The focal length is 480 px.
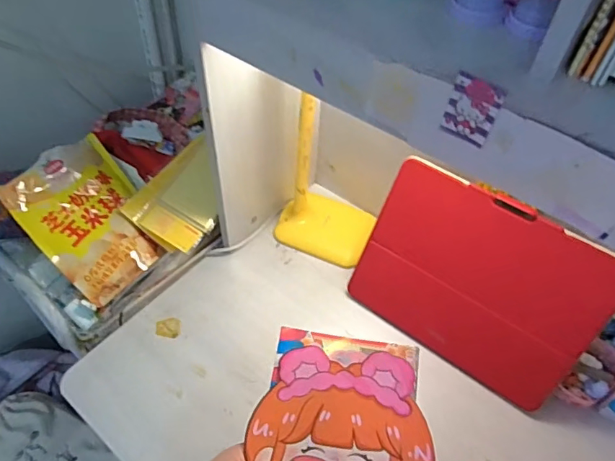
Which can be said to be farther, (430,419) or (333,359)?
(430,419)

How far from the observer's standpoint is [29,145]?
76.7 centimetres

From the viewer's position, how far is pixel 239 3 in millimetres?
428

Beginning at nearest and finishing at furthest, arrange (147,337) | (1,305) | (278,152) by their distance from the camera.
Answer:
(147,337) < (278,152) < (1,305)

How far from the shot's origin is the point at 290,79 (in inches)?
17.72

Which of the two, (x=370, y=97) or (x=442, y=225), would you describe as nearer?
(x=370, y=97)

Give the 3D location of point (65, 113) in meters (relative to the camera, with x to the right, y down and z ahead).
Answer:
(-0.397, -0.192, 0.777)

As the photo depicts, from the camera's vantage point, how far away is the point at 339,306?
70.8 centimetres

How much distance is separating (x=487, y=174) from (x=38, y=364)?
3.005 ft

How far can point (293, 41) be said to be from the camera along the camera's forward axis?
41.7 cm

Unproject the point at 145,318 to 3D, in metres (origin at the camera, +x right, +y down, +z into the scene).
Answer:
(-0.237, 0.128, 0.697)

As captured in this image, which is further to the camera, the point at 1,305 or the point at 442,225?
the point at 1,305

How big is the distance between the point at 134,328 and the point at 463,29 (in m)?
0.564

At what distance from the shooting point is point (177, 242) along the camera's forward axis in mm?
685

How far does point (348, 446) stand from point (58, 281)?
459 mm

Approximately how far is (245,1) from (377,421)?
1.275 ft

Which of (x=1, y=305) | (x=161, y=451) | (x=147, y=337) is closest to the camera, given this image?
(x=161, y=451)

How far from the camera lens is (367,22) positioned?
38.5cm

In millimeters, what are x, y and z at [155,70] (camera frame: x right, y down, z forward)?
(-276, -291, 868)

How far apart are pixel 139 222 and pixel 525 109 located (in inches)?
21.17

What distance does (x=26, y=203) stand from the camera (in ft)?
2.034

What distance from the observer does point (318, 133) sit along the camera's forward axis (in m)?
0.802

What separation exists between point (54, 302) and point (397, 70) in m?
0.541
